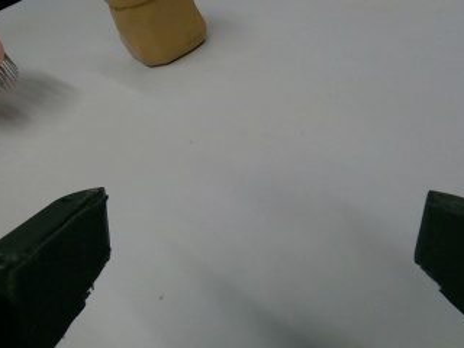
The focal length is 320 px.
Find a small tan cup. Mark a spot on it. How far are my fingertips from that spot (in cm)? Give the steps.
Where the fingertips would meet: at (254, 192), depth ≈ 11.2 cm
Small tan cup: at (161, 25), depth ≈ 27.9 cm
Forward = object depth - fingertip depth = 27.9 - 11.2 = 16.7 cm
Right of the fingertips ≈ -6.9 cm
Down from the fingertips ≈ -13.8 cm
Total distance = sqrt(forward^2 + right^2 + down^2) = sqrt(16.7^2 + (-6.9)^2 + (-13.8)^2) = 22.7 cm
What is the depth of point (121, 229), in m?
0.190
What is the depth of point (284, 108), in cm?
23.1
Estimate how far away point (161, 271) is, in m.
0.166
